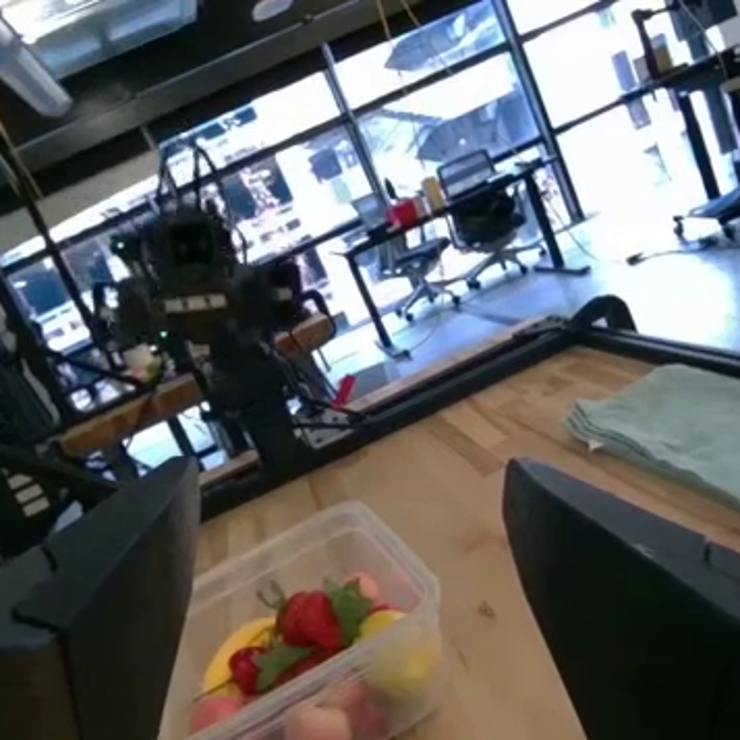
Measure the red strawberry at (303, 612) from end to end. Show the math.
True size ≈ 3.4 cm
Edges: (295, 593), (317, 647)
Apparent size = sqrt((317 - 295)^2 + (647 - 593)^2) = 58 px
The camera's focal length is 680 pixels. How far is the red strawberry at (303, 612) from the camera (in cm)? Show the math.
Depth = focal length * true size / apparent size = 680 * 3.4 / 58 = 39.9 cm
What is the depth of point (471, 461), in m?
0.641
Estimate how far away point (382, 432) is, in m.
0.810
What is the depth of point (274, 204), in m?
4.216
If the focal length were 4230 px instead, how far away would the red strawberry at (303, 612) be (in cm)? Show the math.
Depth = focal length * true size / apparent size = 4230 * 3.4 / 58 = 248.0 cm
